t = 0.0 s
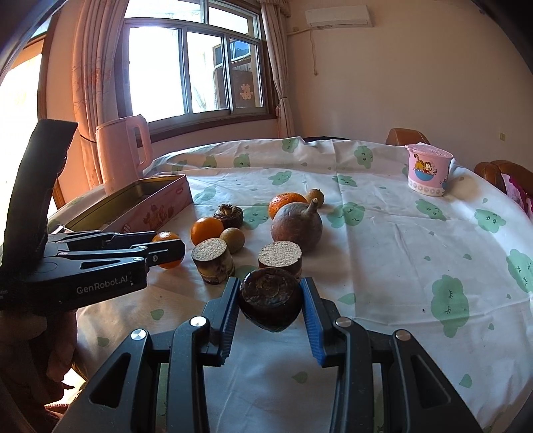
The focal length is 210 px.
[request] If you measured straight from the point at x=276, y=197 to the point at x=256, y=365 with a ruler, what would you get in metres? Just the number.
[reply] 0.179
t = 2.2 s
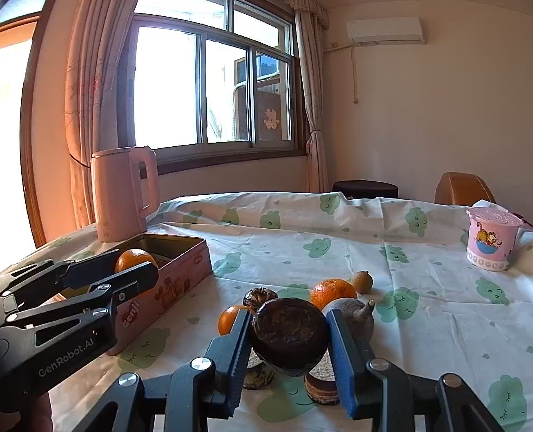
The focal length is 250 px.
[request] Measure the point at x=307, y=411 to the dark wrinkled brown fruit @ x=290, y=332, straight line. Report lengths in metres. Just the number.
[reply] 0.088
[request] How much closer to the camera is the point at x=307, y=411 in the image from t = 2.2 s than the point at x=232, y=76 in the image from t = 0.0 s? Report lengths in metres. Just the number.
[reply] 1.442
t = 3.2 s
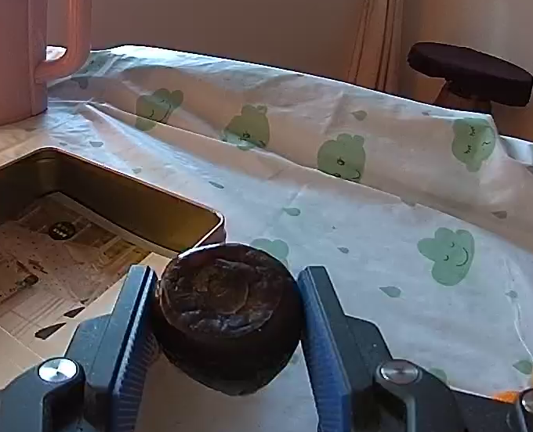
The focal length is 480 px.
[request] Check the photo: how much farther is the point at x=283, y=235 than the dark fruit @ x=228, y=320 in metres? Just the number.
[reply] 0.233
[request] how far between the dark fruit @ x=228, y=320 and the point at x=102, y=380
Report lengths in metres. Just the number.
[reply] 0.034
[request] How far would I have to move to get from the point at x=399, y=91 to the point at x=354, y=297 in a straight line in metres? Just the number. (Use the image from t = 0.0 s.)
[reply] 2.563
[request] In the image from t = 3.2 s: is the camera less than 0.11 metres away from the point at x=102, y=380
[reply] Yes
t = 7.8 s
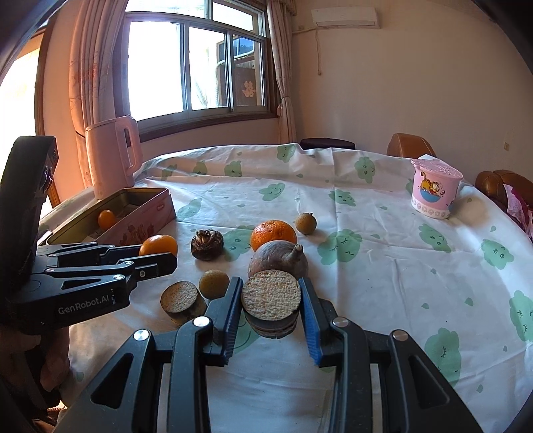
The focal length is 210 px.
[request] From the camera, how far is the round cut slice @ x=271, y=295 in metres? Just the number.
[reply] 0.104
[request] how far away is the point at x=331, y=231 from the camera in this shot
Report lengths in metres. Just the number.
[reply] 0.242
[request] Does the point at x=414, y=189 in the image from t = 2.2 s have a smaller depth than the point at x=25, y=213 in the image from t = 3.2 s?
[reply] No
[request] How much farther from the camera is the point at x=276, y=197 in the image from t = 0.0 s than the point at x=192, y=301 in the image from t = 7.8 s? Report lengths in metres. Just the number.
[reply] 0.103
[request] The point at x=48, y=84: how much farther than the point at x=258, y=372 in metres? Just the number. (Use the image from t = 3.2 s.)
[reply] 0.400
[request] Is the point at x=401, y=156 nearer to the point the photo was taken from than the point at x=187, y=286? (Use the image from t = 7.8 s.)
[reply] No
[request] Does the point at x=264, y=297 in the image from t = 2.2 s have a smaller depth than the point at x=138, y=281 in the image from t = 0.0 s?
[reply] No
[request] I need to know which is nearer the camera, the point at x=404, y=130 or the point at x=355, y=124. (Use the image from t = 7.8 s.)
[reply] point at x=404, y=130
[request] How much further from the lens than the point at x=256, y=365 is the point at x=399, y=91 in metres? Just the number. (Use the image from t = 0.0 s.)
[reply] 1.461
